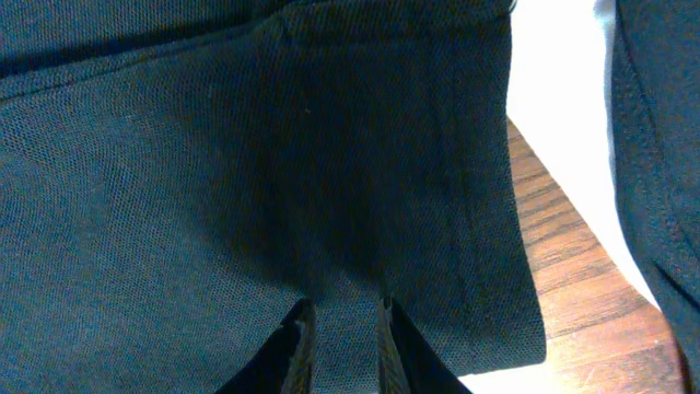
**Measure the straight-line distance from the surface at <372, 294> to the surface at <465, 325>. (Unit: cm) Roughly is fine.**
approx. 3cm

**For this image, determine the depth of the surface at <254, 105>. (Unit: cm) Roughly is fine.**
approx. 9cm

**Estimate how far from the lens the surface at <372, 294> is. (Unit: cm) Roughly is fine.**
approx. 10cm

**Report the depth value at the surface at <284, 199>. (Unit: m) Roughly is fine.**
approx. 0.10m

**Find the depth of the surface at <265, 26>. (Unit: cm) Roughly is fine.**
approx. 8cm

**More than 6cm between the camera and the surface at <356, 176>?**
yes

